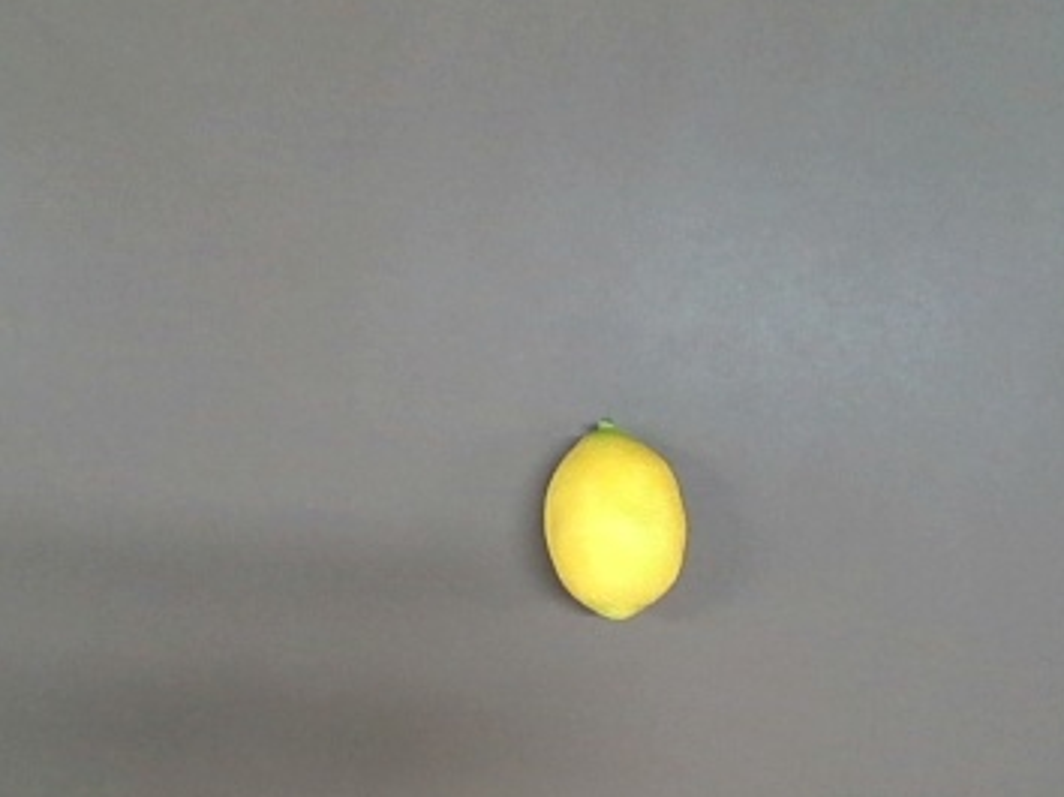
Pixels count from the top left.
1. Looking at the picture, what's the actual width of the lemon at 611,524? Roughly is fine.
Roughly 75 millimetres.
